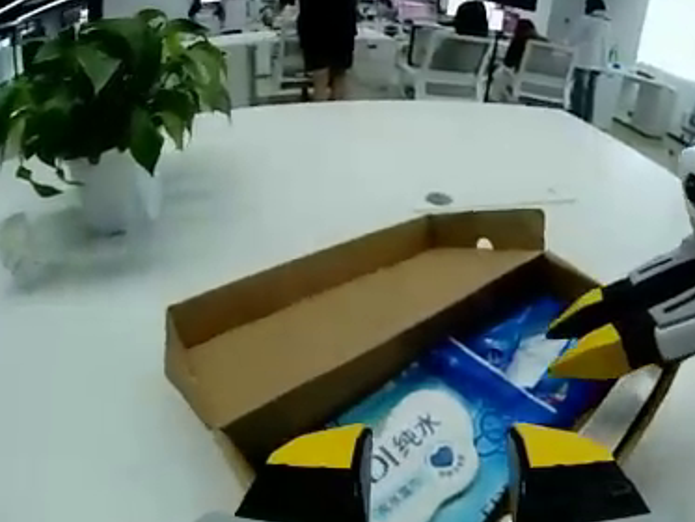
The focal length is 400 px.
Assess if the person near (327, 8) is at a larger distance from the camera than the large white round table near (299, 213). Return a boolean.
true
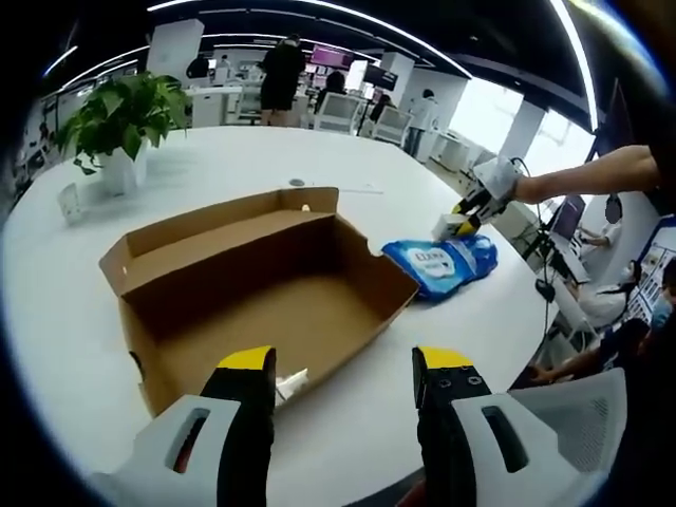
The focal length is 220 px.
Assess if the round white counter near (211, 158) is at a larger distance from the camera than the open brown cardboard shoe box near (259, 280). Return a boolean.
true
